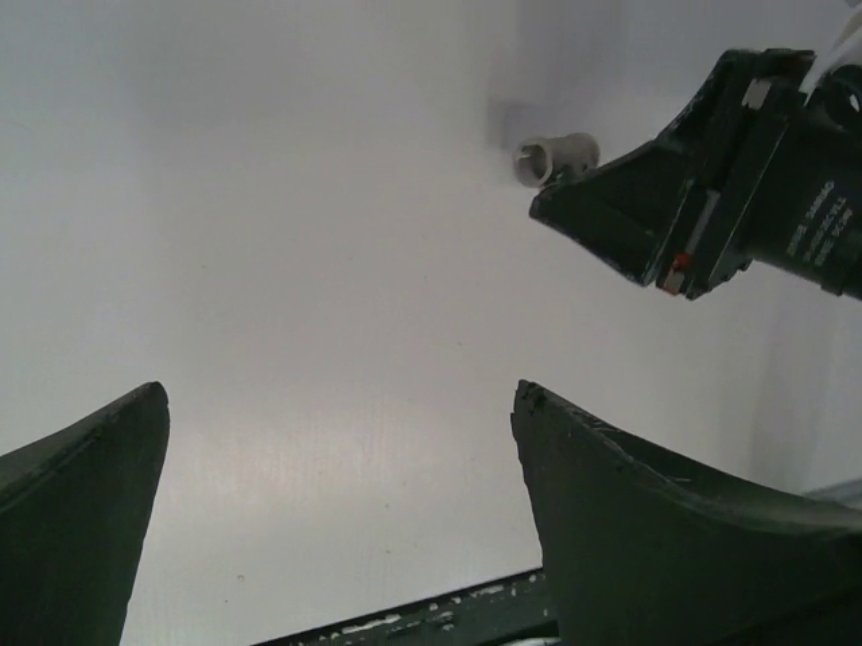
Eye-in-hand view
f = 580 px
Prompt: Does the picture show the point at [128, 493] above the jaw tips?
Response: No.

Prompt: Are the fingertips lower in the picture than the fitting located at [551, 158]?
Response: Yes.

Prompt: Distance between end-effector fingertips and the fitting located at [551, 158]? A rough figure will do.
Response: 0.21 m away.

